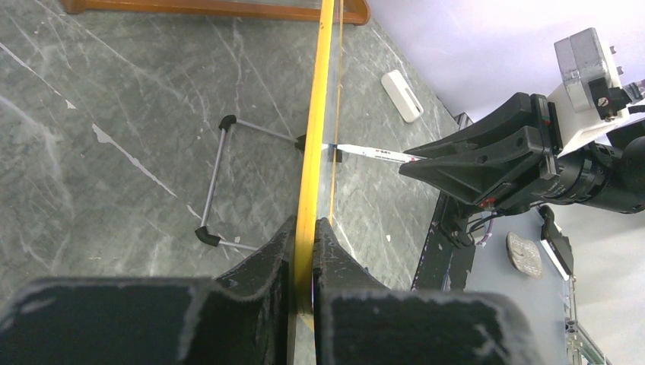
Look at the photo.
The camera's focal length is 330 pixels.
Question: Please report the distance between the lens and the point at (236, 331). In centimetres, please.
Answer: Close to 4.4 cm.

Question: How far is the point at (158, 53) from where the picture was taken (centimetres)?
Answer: Maybe 36.4 cm.

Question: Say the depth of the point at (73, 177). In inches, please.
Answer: It's roughly 11.0 in from the lens.

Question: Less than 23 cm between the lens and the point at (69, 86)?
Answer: nope

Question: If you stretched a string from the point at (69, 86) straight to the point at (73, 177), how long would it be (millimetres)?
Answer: Somewhere around 90 mm.

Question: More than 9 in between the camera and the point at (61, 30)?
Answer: yep

